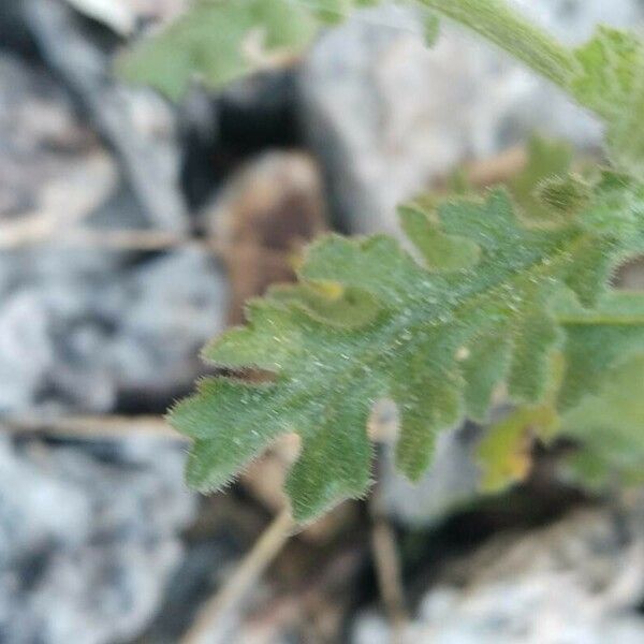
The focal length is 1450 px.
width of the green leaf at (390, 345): 2.0 centimetres.
